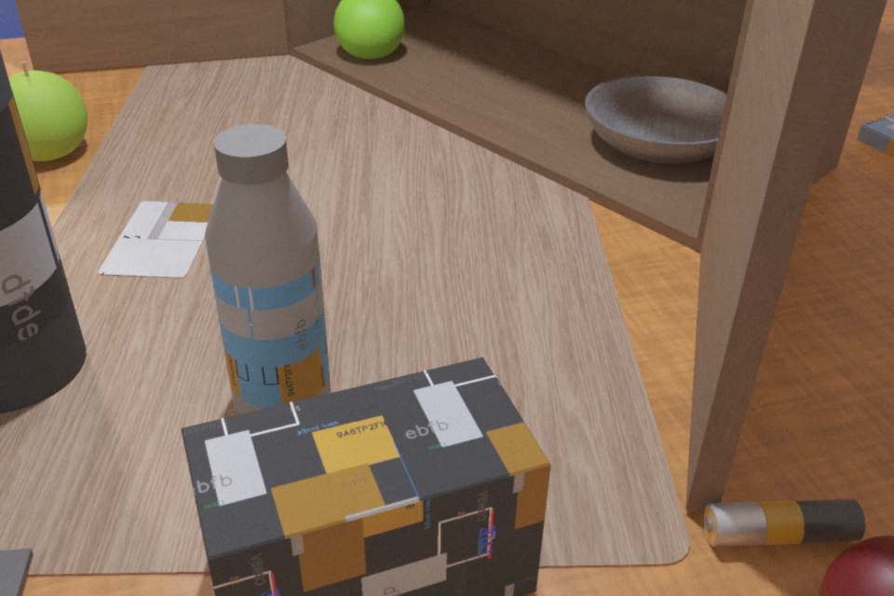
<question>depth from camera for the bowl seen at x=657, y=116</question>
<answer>71.4 centimeters</answer>
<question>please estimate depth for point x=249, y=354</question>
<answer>42.8 centimeters</answer>
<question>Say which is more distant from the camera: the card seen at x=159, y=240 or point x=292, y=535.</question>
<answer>The card seen at x=159, y=240</answer>
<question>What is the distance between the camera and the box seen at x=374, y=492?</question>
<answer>32.4 centimeters</answer>
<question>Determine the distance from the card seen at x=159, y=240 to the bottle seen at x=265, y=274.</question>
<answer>21.8 centimeters</answer>
